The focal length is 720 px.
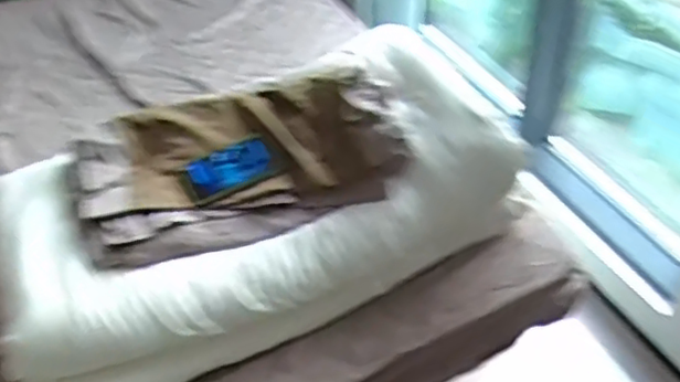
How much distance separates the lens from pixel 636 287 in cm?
169.4

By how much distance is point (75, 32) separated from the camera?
6.177 ft

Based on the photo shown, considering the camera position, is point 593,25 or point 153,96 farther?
point 593,25

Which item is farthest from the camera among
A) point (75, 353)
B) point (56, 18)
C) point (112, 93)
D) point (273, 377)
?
point (56, 18)

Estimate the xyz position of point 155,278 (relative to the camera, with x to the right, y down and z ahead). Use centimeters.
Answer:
(-27.9, 13.2, 108.7)

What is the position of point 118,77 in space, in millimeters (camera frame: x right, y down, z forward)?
(-539, -275, 1753)

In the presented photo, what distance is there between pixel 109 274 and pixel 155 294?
0.073m

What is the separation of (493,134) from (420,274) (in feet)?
0.884

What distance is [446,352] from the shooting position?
4.171 ft

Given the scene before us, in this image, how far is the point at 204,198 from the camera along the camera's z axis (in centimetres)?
118.9

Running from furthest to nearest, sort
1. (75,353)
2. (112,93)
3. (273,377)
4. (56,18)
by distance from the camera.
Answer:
(56,18)
(112,93)
(273,377)
(75,353)

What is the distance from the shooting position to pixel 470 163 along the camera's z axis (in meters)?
1.197

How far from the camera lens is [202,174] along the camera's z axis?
1169 mm

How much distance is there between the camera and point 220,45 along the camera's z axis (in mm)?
1792

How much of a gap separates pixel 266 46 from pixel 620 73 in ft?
3.337

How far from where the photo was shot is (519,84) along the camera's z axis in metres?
2.241

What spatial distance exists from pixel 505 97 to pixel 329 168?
1201 millimetres

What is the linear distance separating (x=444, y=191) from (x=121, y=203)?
51.8cm

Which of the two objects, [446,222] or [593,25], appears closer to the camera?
[446,222]

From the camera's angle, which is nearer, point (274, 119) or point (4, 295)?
point (4, 295)

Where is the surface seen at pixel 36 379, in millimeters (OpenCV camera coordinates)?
(-429, 266, 1019)

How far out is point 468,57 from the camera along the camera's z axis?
7.693 ft

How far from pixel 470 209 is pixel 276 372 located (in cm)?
42.4
